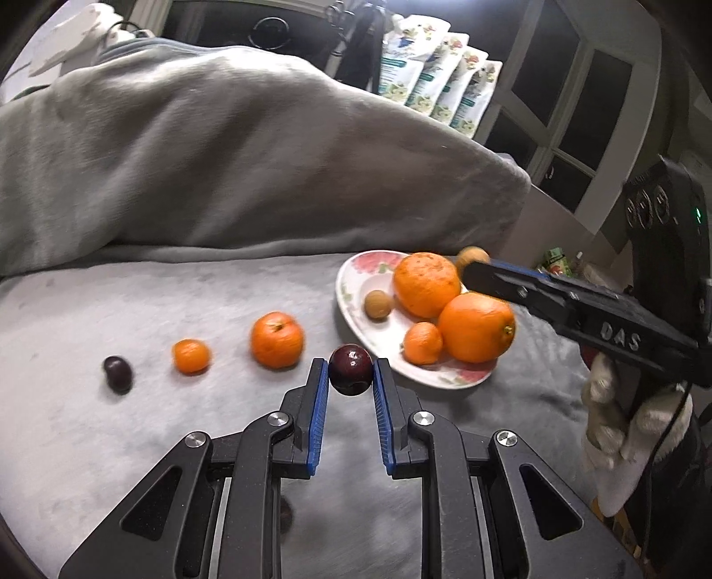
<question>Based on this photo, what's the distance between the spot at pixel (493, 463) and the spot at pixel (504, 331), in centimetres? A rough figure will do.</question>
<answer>16</answer>
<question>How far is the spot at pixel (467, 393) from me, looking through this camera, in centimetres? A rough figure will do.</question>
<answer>23</answer>
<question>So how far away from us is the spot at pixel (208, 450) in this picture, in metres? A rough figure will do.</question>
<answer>0.06</answer>
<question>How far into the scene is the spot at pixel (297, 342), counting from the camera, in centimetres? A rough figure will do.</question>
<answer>19</answer>
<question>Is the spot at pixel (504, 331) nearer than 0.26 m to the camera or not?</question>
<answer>yes</answer>
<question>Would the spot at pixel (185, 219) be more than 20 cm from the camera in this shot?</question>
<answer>yes</answer>
